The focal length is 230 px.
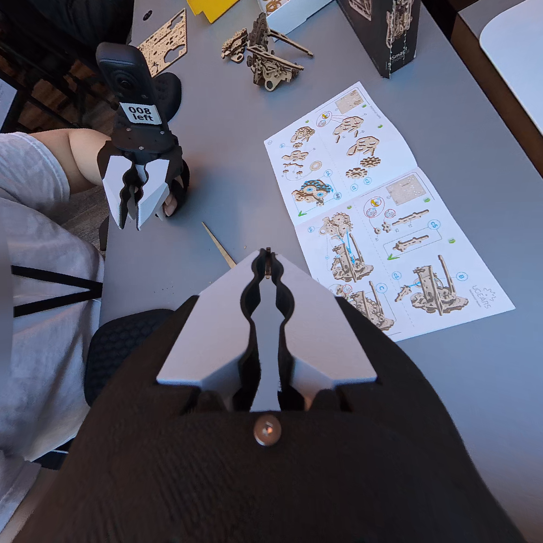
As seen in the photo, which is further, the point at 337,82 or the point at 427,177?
the point at 337,82

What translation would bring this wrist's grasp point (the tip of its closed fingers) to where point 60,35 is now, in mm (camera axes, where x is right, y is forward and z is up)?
(-799, 713, 883)

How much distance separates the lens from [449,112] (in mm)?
236

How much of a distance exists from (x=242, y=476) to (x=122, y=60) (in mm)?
336

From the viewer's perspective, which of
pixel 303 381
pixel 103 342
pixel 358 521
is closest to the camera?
pixel 358 521

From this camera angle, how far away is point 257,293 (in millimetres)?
106

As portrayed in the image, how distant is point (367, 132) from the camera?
0.26 meters

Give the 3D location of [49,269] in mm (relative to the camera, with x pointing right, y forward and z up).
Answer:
(-353, 363, 4)

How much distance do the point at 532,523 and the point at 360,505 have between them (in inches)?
8.92

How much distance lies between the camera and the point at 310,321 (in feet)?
0.27

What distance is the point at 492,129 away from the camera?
216 mm

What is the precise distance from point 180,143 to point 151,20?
1.728ft

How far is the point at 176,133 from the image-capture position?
43.0cm

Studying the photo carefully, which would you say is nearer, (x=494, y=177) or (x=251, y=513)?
(x=251, y=513)

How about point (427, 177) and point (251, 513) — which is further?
point (427, 177)

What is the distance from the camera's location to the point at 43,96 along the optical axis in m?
2.67

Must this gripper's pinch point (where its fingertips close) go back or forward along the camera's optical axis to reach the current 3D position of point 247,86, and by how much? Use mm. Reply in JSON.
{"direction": "forward", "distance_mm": 226}

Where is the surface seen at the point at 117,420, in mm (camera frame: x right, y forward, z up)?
(-37, 56, -36)

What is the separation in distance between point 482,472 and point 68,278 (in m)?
0.54

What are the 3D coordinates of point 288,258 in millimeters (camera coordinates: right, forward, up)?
(21, 272, 16)

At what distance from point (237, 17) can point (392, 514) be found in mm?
675

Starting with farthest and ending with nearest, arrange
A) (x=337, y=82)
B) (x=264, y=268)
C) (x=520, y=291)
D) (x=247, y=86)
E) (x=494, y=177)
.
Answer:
1. (x=247, y=86)
2. (x=337, y=82)
3. (x=494, y=177)
4. (x=520, y=291)
5. (x=264, y=268)

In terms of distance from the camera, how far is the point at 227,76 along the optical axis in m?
0.41

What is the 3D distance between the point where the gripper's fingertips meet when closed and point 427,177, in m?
0.19

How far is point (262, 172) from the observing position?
1.052 feet

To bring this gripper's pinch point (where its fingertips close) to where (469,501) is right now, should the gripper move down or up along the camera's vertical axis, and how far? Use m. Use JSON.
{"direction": "down", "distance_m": 0.057}

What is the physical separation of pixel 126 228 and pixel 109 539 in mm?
469
